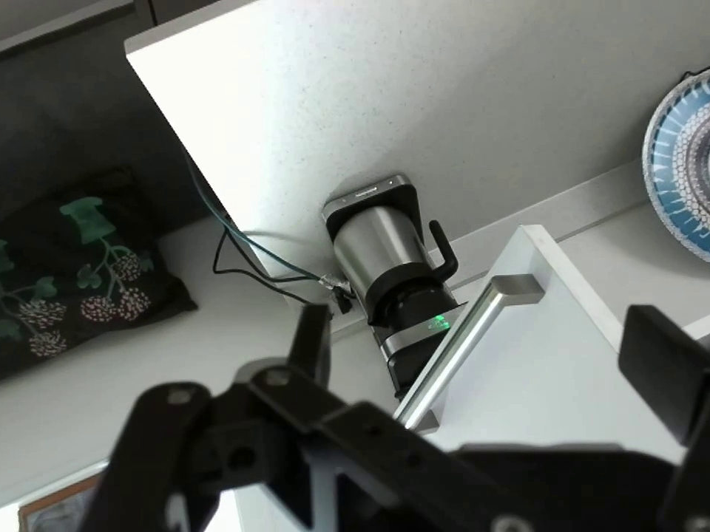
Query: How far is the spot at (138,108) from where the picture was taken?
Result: 112.8 cm
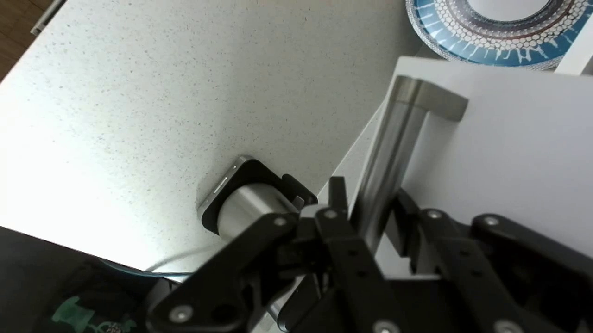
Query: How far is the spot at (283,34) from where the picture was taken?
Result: 69.2 cm
